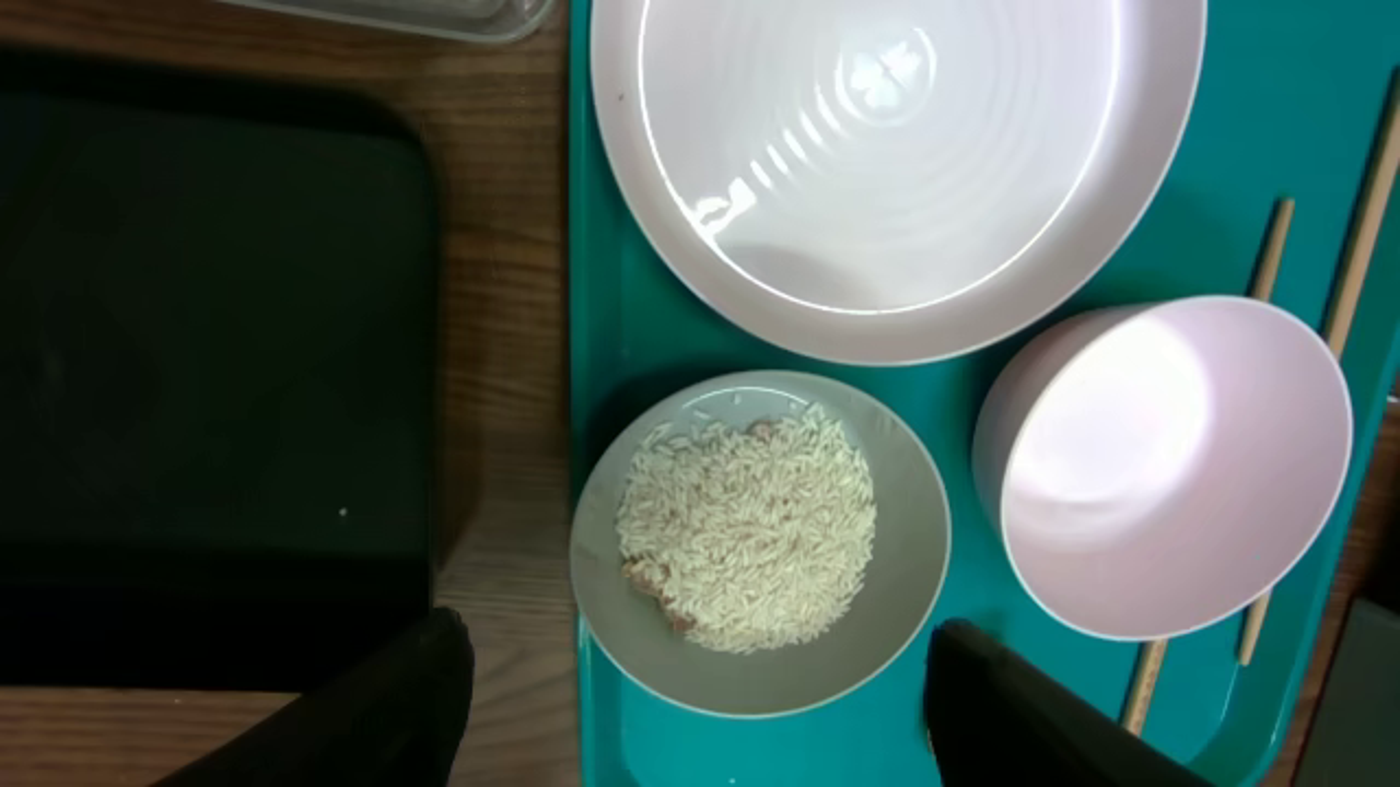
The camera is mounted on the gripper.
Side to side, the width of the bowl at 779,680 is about 12.1cm.
